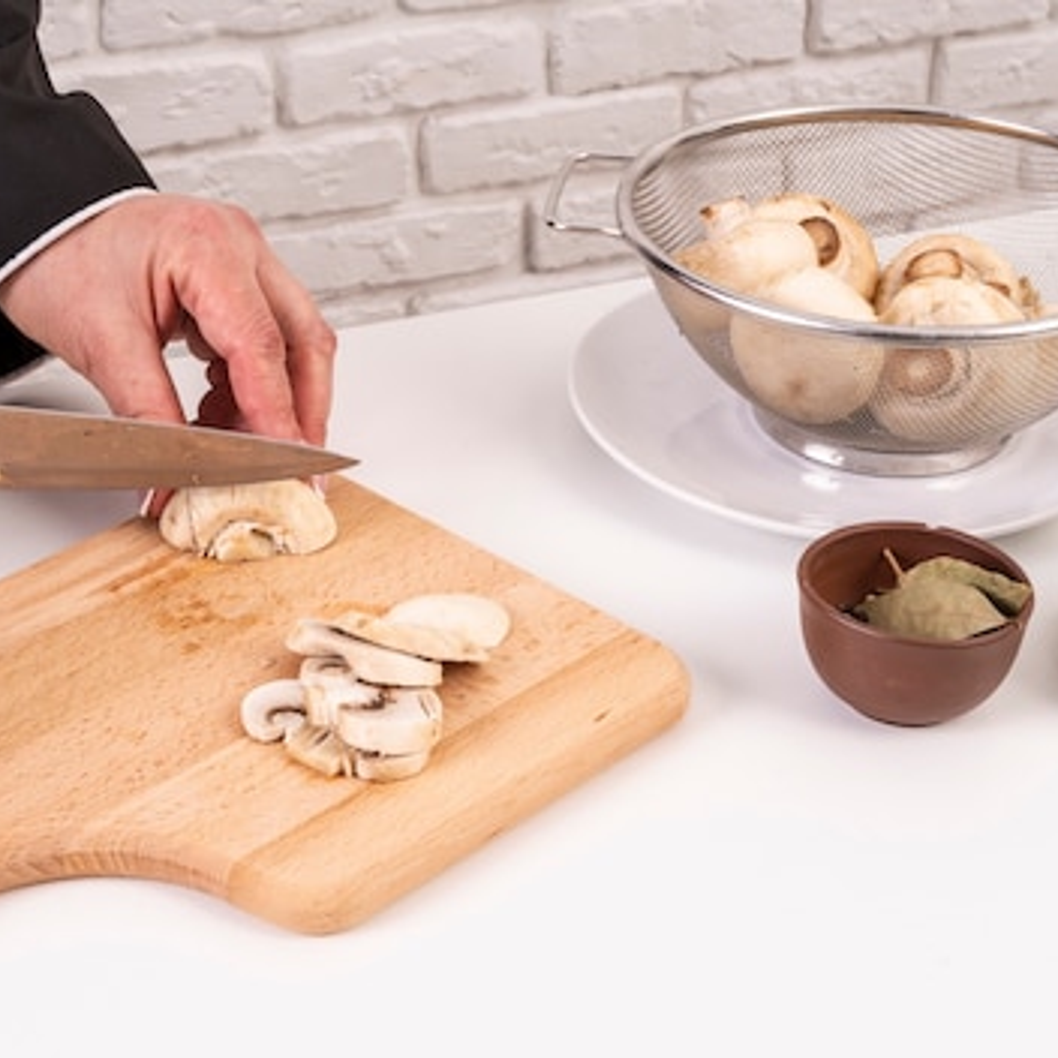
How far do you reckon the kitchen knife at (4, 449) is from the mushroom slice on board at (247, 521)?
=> About 8.8 cm apart.
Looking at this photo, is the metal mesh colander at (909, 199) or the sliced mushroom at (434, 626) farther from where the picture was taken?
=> Looks like the metal mesh colander.
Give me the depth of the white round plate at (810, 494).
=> It's about 122.6 cm away.
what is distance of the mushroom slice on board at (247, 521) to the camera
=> I'd say 119.2 cm.
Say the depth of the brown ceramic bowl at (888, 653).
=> 108.6 cm or so.
